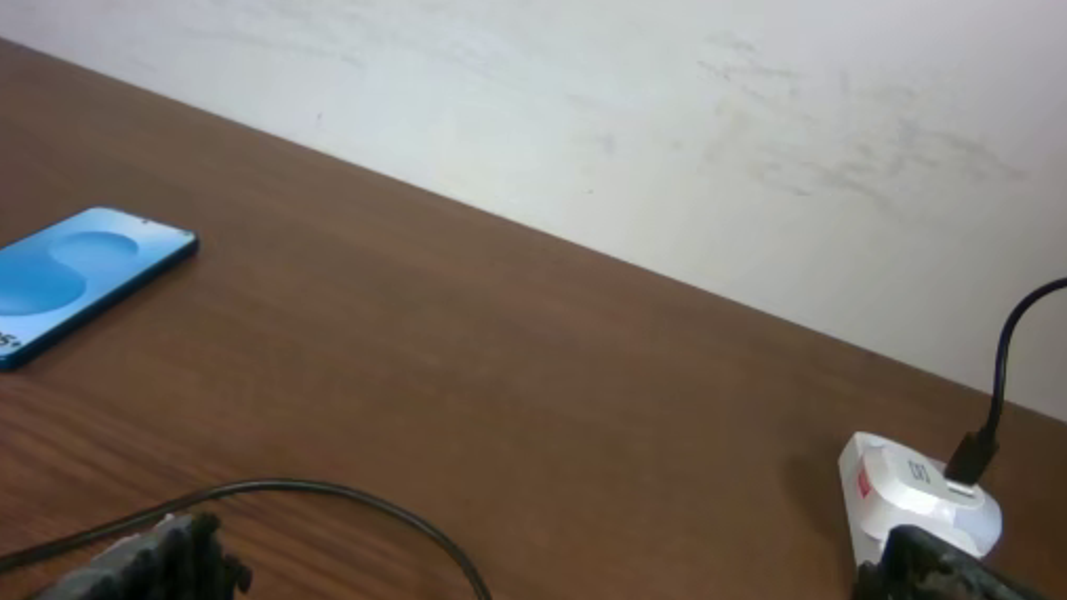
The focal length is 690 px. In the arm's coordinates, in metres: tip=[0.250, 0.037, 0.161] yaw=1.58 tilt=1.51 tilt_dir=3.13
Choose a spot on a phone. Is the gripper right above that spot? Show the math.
Phone: pixel (3, 306)
Going straight down, the gripper lands: below the picture
Error right in the picture ≈ -0.248 m
Error up in the picture ≈ 0.234 m
Picture right, in the arm's axes = (cos(yaw), sin(yaw)) = (cos(1.58), sin(1.58)) = (-0.009, 1.000)
Picture up, in the arm's axes = (-sin(yaw), cos(yaw)) = (-1.000, -0.009)
Move = error right × picture right + error up × picture up = -0.248 × (-0.009, 1.000) + 0.234 × (-1.000, -0.009) = (-0.232, -0.250) m
Target = tip + move = (0.250, 0.037) + (-0.232, -0.250) = (0.018, -0.213) m
Length of the move = √((-0.232)² + (-0.250)²) = 0.341 m
Lined up (within 0.02 m)? 0.341 ≥ 0.02, so no
